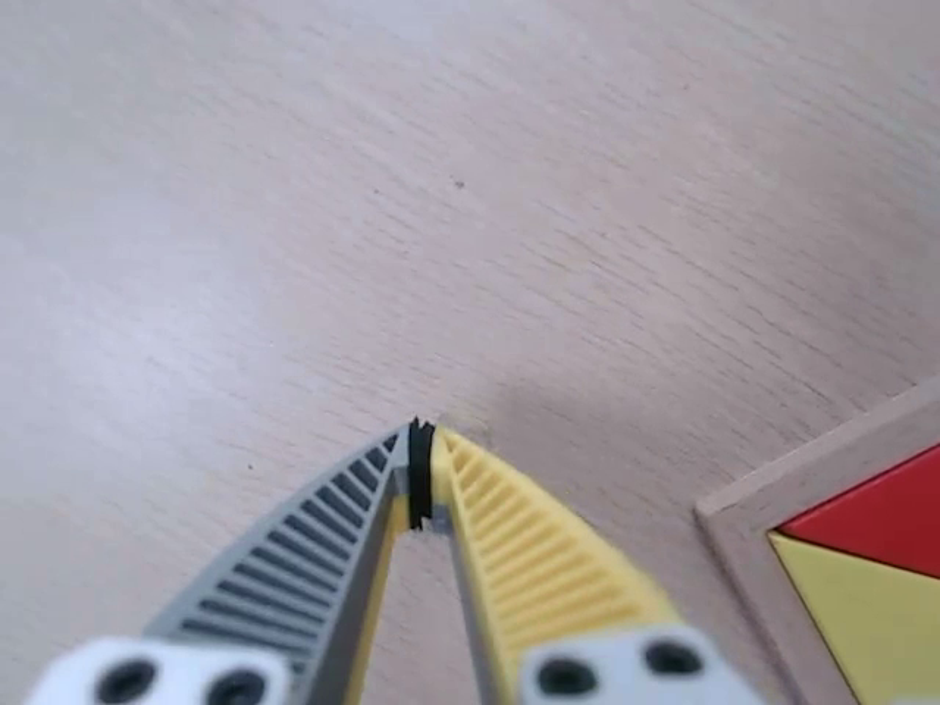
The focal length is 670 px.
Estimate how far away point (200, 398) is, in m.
0.149
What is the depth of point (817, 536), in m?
0.146
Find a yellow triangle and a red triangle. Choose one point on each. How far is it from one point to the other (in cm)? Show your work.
Yellow triangle: at (876, 613), depth ≈ 14.7 cm
Red triangle: at (886, 520), depth ≈ 14.5 cm
Gap in the image plane ≈ 2.1 cm
Depth gap = 14.7 - 14.5 = 0.2 cm
Total distance = √(gap in the image plane² + depth gap²) = √(2.1² + 0.2²) = 2.1 cm
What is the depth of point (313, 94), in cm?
14.3
